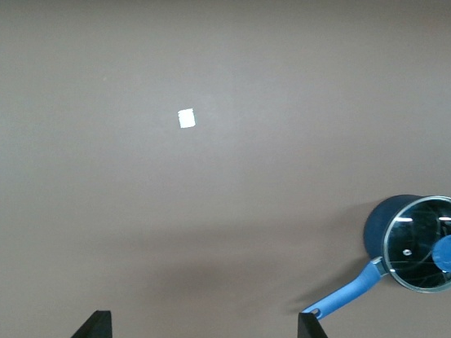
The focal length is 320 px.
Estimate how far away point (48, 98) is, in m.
0.56
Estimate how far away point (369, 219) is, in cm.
60.2
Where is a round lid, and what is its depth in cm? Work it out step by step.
Pixel: (432, 238)
Opposite edges: (431, 196), (431, 291)
Size in pixels = 291 − 196 = 95 px
Actual size ≈ 16.6 cm
Depth = focal length × actual size / size in pixels = 320 × 16.6 / 95 = 55.9 cm
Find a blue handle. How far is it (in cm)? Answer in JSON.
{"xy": [369, 277], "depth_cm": 53.8}
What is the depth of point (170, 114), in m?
0.57
